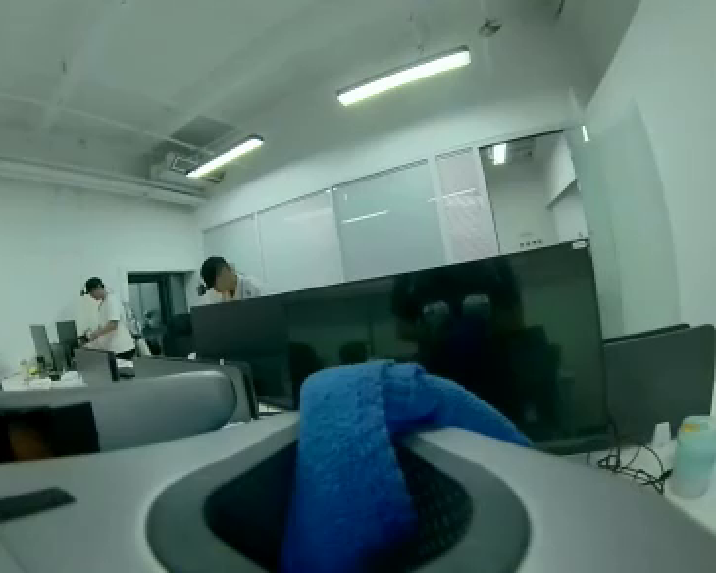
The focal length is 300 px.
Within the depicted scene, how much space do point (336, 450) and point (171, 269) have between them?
4985mm

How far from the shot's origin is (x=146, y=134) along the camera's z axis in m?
3.117

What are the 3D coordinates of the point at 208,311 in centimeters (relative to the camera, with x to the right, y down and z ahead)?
(-63.6, 11.0, 118.7)

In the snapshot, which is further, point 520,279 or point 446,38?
point 446,38

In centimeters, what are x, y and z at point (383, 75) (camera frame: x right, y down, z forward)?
(22.4, -179.4, 217.3)

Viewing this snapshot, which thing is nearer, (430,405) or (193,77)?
(430,405)

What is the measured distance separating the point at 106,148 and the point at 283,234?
280.2cm

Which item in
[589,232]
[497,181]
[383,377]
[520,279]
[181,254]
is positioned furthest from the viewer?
[181,254]

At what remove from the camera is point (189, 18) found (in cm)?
175.3

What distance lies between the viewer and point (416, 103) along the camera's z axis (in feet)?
9.441

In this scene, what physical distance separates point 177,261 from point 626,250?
18.222 feet

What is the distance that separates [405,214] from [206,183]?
324.9cm

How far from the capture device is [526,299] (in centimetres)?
47.1

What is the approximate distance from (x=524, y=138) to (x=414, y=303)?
2904 millimetres

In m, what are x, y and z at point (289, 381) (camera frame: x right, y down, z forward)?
(-0.240, 0.337, 1.009)

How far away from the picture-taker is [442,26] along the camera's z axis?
2.330 meters

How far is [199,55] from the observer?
2.211m

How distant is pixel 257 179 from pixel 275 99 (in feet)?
3.662

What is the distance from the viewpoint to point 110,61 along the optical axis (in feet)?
6.074

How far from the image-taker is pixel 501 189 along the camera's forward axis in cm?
285.7

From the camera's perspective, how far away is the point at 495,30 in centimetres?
165.1

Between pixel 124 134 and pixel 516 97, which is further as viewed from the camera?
pixel 124 134

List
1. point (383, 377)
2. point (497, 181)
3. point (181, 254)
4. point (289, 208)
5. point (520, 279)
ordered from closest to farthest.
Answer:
point (383, 377)
point (520, 279)
point (497, 181)
point (289, 208)
point (181, 254)
